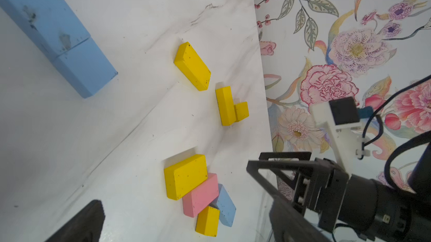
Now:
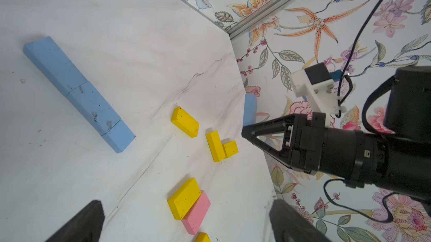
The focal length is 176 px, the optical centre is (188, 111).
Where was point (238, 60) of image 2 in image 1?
[255, 5]
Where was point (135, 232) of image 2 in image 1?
[114, 221]
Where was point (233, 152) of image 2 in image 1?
[244, 115]
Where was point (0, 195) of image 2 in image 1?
out of view
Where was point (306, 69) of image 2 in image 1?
moved
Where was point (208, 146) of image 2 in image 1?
[218, 104]
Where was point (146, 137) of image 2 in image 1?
[136, 80]
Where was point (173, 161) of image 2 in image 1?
[174, 120]
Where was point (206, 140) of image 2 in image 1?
[216, 96]
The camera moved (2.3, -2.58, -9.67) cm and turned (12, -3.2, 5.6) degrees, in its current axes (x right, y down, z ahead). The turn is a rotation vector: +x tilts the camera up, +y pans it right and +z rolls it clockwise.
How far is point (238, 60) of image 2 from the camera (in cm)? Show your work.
Same point in image 1: (255, 5)
Lens distortion: small, but non-square pixels can throw off triangulation
Depth ≈ 76.0 cm
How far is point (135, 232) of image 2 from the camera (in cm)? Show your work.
Same point in image 1: (114, 221)
Lens distortion: small, but non-square pixels can throw off triangulation
Depth ≈ 22.2 cm
